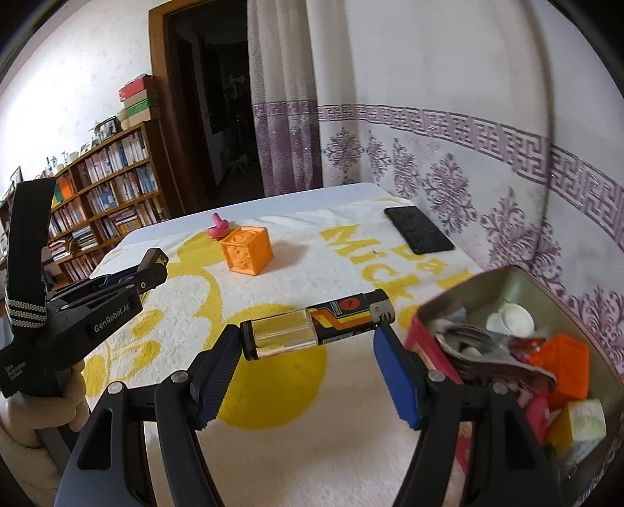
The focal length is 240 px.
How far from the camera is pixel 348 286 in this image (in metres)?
0.30

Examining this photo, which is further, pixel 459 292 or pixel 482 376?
pixel 459 292

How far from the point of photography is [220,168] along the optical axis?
121.56 inches

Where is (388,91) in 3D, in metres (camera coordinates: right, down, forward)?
(0.170, -0.362, 0.378)

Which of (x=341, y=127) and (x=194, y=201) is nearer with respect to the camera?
(x=341, y=127)

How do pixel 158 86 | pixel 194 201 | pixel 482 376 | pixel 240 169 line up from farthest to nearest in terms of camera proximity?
pixel 240 169 → pixel 194 201 → pixel 158 86 → pixel 482 376

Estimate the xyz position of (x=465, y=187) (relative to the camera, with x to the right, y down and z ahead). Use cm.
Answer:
(24.0, -11.9, 29.0)

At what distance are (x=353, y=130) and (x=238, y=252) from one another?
0.52 metres

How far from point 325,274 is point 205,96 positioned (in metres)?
3.41

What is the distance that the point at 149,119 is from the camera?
109.3 cm

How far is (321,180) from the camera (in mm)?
740

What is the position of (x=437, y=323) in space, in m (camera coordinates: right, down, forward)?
(0.116, 0.050, 0.185)

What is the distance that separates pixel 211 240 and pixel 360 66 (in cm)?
57.5

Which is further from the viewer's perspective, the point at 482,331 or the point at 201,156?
the point at 201,156

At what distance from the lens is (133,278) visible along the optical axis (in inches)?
5.88

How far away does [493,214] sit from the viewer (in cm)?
24.7

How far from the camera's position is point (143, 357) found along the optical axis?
23.0 centimetres

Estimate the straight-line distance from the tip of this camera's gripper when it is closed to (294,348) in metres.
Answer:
0.02

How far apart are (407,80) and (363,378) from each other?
46.8cm

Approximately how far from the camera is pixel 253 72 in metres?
0.62

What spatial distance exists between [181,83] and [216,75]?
2090 mm

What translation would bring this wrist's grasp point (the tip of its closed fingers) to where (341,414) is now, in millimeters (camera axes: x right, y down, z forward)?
(27, 86, 40)

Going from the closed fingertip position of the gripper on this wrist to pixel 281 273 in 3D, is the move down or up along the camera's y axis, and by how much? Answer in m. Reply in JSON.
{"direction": "up", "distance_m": 0.026}

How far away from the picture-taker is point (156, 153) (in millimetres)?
1262

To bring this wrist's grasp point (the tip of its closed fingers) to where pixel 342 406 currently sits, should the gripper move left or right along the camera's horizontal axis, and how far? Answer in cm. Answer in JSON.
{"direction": "right", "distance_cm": 2.9}

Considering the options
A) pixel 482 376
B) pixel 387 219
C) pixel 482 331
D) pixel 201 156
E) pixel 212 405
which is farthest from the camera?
pixel 201 156

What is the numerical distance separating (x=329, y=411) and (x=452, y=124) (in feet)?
1.32
